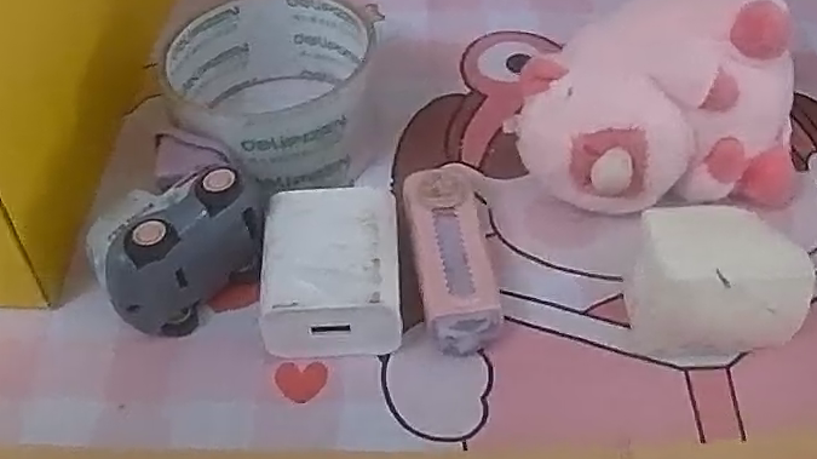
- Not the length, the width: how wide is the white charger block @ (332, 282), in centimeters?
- 4.2 centimeters.
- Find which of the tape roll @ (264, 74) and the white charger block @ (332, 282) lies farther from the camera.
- The tape roll.
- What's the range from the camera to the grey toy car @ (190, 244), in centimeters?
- 27.8 centimeters.
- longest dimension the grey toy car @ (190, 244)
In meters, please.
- 0.062 meters.
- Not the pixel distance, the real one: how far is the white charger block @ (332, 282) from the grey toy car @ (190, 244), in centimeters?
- 4.7 centimeters.
